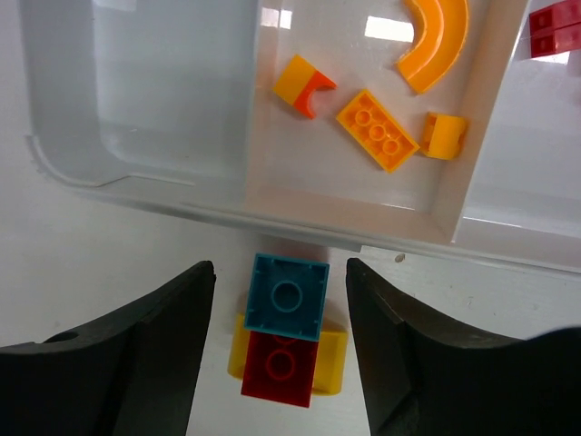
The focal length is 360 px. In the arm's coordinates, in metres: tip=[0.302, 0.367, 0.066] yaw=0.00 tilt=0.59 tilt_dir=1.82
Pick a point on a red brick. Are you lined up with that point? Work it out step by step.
Red brick: pixel (280, 363)
Spot straight below the gripper: (280, 265)
Gap right in the image ≈ -0.001 m
Gap up in the image ≈ -0.048 m
Image right, in the arm's axes = (cos(yaw), sin(yaw)) = (cos(0.00), sin(0.00)) = (1.000, 0.000)
Image up, in the arm's axes = (-sin(yaw), cos(yaw)) = (0.000, 1.000)
Move = gap right × image right + gap up × image up = -0.001 × (1.000, 0.000) + (-0.048) × (0.000, 1.000) = (-0.001, -0.048) m
Target = tip + move = (0.302, 0.367) + (-0.001, -0.048) = (0.301, 0.319) m
Distance to move = √((-0.001)² + (-0.048)²) = 0.048 m
Lined up (within 0.02 m)? 0.048 ≥ 0.02, so no
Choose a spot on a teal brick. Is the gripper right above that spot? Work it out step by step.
Teal brick: pixel (288, 297)
Spot straight below the gripper: (280, 265)
Gap right in the image ≈ 0.004 m
Gap up in the image ≈ -0.013 m
Image right, in the arm's axes = (cos(yaw), sin(yaw)) = (cos(0.00), sin(0.00)) = (1.000, 0.000)
Image up, in the arm's axes = (-sin(yaw), cos(yaw)) = (0.000, 1.000)
Move = gap right × image right + gap up × image up = 0.004 × (1.000, 0.000) + (-0.013) × (0.000, 1.000) = (0.004, -0.013) m
Target = tip + move = (0.302, 0.367) + (0.004, -0.013) = (0.306, 0.354) m
Distance to move = √(0.004² + (-0.013)²) = 0.014 m
Lined up (within 0.02 m)? 0.014 < 0.02, so yes
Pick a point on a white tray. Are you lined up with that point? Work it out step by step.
White tray: pixel (272, 218)
Spot straight below the gripper: (280, 265)
Gap right in the image ≈ 0.000 m
Gap up in the image ≈ 0.024 m
Image right, in the arm's axes = (cos(yaw), sin(yaw)) = (cos(0.00), sin(0.00)) = (1.000, 0.000)
Image up, in the arm's axes = (-sin(yaw), cos(yaw)) = (0.000, 1.000)
Move = gap right × image right + gap up × image up = 0.000 × (1.000, 0.000) + 0.024 × (0.000, 1.000) = (0.000, 0.024) m
Target = tip + move = (0.302, 0.367) + (0.000, 0.024) = (0.302, 0.391) m
Distance to move = √(0.000² + 0.024²) = 0.024 m
Lined up (within 0.02 m)? 0.024 ≥ 0.02, so no
